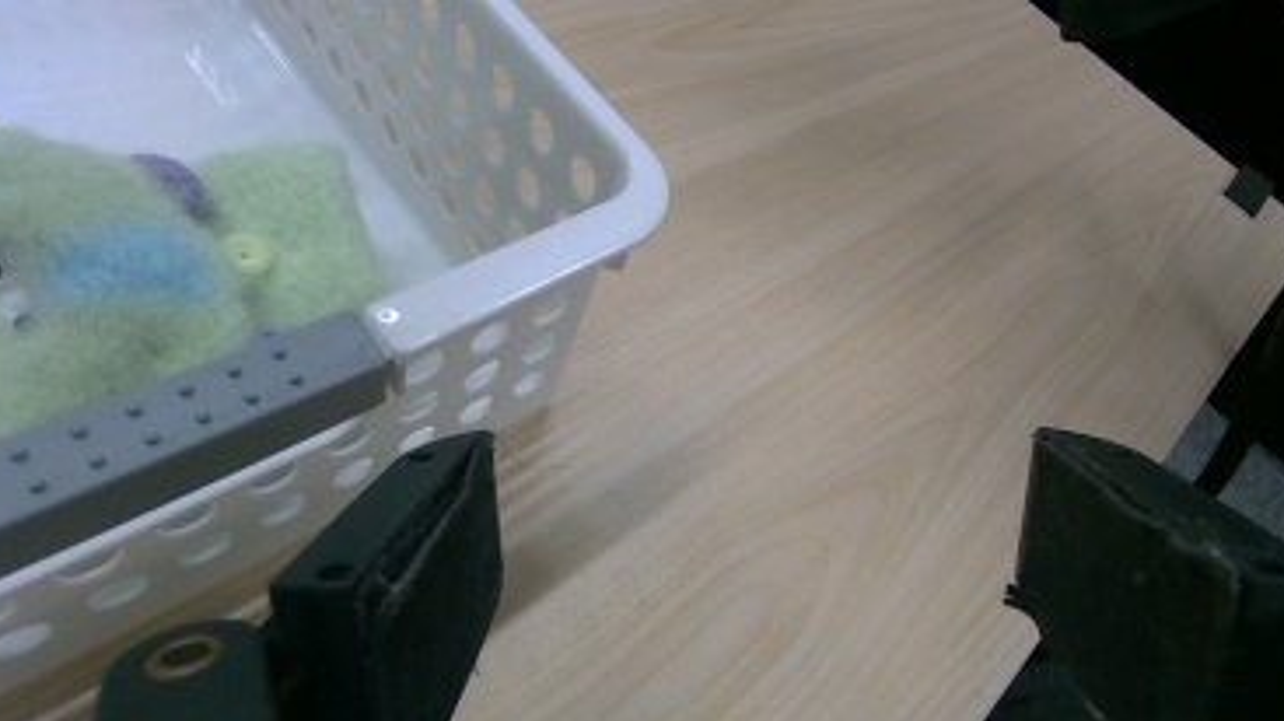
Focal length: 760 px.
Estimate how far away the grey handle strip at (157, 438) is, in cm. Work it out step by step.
Real size ≈ 1.5 cm
Edge pixels: (136, 391), (183, 496)
Apparent size = sqrt((183 - 136)^2 + (496 - 391)^2) = 115 px
Distance = focal length * real size / apparent size = 760 * 1.5 / 115 = 9.9 cm
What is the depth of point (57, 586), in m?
0.12
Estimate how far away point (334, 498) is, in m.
0.16
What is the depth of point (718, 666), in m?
0.19
